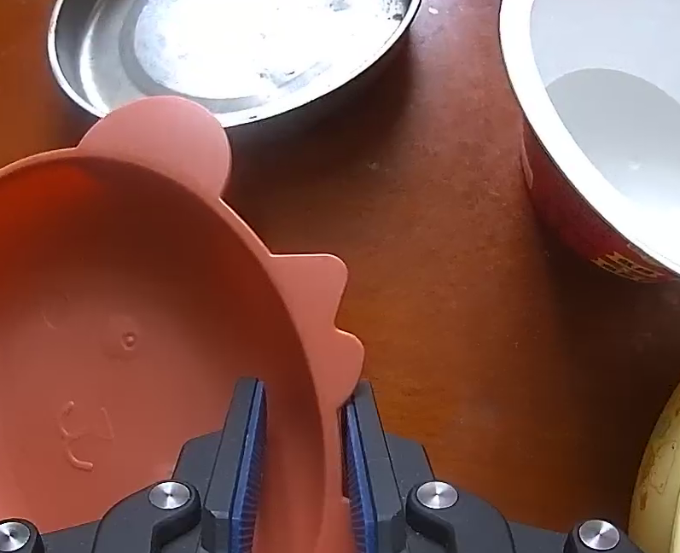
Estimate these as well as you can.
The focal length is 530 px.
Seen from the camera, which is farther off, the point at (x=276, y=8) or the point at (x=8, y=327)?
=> The point at (x=276, y=8) sits farther back.
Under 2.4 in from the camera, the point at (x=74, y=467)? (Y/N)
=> N.
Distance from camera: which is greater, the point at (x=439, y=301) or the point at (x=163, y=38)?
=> The point at (x=163, y=38) is deeper.
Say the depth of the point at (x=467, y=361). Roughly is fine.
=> It's roughly 6 in from the lens.
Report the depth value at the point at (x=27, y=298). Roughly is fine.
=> The point at (x=27, y=298) sits about 6 in away.
